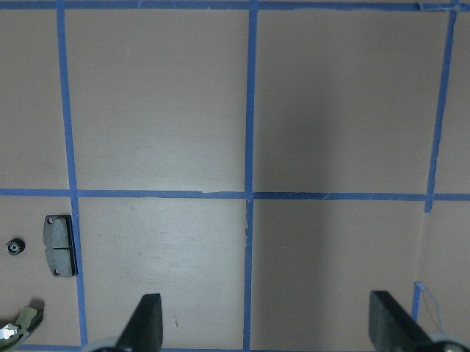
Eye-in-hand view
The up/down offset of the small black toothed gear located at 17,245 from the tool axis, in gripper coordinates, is 7 cm down.
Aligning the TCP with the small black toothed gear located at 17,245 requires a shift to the left.
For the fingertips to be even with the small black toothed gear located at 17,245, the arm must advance 30 cm.
